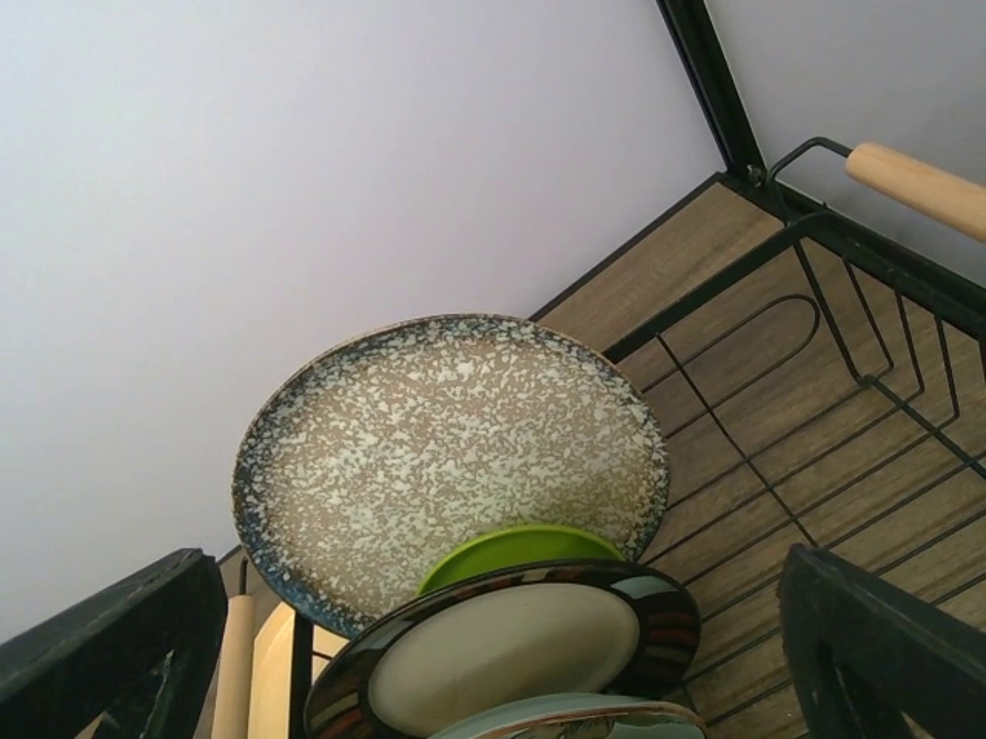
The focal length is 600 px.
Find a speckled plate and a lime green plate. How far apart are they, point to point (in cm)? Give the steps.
Speckled plate: at (439, 431), depth ≈ 36.6 cm
Lime green plate: at (535, 542), depth ≈ 37.2 cm
Offset across the image ≈ 9.1 cm
Depth offset = 37.2 - 36.6 = 0.6 cm
Total distance = √(offset across the image² + depth offset²) = √(9.1² + 0.6²) = 9.1 cm
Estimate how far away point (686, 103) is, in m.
0.636
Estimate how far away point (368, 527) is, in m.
0.396
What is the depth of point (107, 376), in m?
0.640
